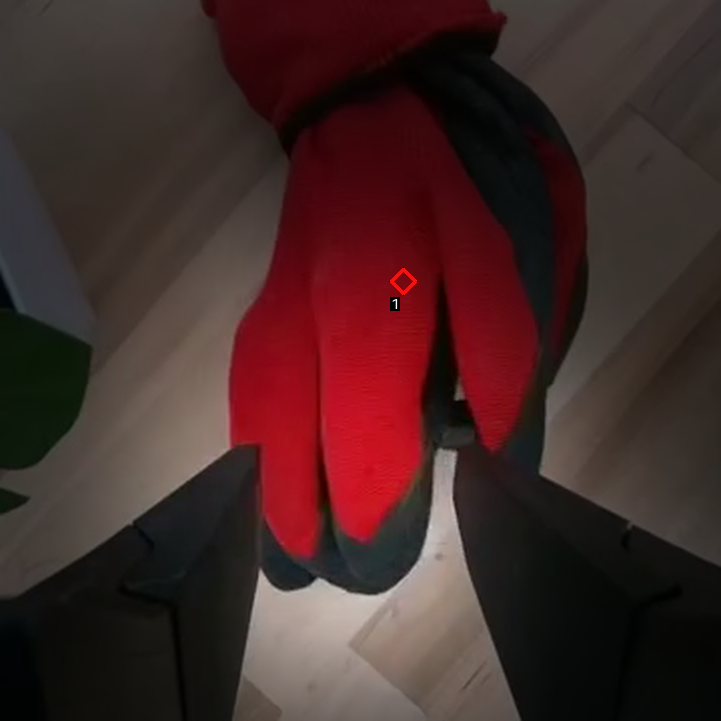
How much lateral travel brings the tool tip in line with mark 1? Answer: 1.1 centimeters to the right
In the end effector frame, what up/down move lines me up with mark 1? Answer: 2.5 centimeters up
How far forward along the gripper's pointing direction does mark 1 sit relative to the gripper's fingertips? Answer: 3.9 centimeters
